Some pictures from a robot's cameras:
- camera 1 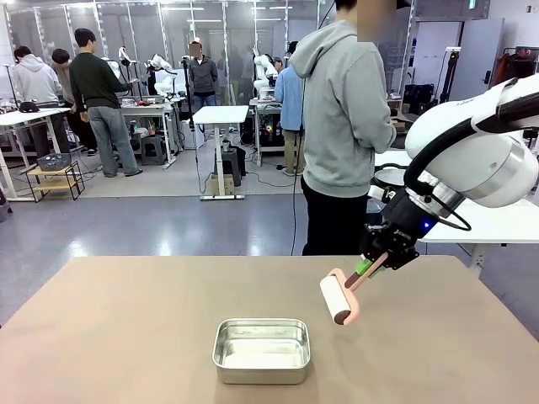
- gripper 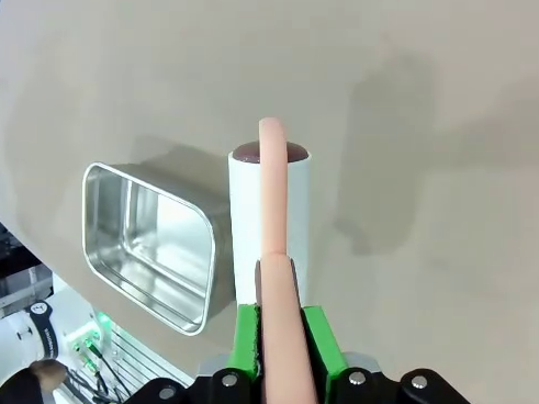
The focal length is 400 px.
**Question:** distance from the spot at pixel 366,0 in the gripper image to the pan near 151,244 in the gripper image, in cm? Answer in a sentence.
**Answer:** A straight line from the spot at pixel 366,0 in the gripper image to the pan near 151,244 in the gripper image would be 33.1 centimetres long.

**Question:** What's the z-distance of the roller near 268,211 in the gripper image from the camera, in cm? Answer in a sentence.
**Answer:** Measured from the camera, the roller near 268,211 in the gripper image is 18.2 centimetres away.

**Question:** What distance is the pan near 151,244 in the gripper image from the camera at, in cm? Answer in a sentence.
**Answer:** The pan near 151,244 in the gripper image appears at a camera distance of 43.5 centimetres.

